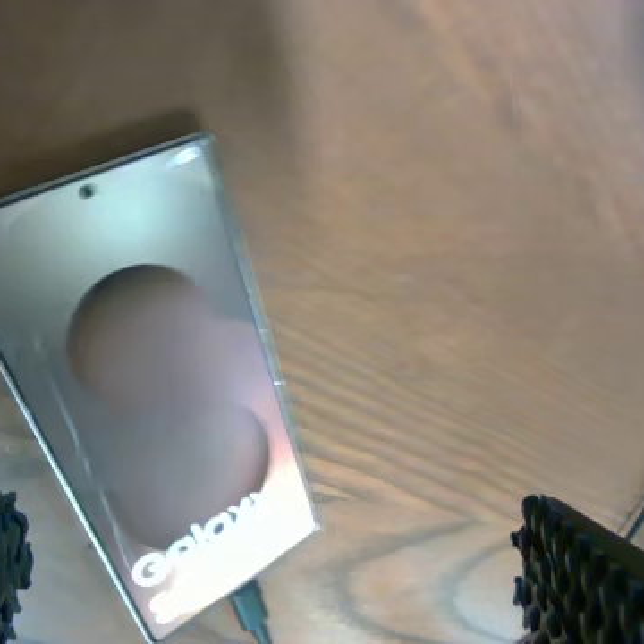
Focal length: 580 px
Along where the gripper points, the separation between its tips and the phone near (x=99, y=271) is 8.0 centimeters.
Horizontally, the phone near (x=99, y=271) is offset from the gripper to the left.
